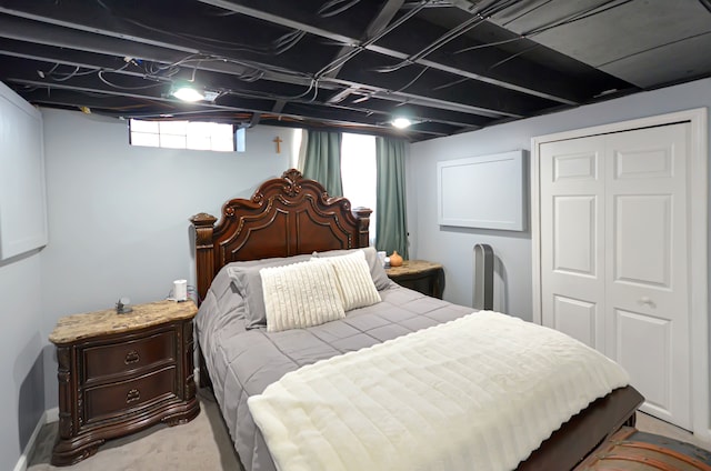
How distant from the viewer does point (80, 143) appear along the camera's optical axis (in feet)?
8.21

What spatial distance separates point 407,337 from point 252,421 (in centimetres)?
91

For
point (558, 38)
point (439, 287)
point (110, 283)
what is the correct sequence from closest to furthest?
1. point (558, 38)
2. point (110, 283)
3. point (439, 287)

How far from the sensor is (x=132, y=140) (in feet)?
8.94

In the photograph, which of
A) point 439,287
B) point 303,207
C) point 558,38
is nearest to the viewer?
point 558,38

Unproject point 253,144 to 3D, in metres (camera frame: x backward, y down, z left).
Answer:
(-3.17, -0.81, 0.91)

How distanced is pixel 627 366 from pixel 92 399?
3.59m

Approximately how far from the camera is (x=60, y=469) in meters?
2.01

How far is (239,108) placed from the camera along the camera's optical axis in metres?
2.65

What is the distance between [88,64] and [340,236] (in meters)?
2.26

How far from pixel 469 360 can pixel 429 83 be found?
1.83 m

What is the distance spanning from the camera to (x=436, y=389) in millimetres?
1428

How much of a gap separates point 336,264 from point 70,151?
2032mm

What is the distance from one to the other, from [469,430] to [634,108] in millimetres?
2509

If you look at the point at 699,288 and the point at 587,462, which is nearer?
the point at 587,462

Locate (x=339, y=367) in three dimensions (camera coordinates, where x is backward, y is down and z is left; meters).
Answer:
(-1.62, 0.60, 0.07)

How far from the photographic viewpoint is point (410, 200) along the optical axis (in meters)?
4.28

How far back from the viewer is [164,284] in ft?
9.26

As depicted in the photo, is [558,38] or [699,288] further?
[699,288]

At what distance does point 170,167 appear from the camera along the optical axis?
281cm

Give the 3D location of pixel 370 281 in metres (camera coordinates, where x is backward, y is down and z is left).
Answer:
(-2.78, 0.36, -0.12)

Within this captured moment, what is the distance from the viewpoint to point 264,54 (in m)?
1.80

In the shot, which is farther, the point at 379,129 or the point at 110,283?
the point at 379,129
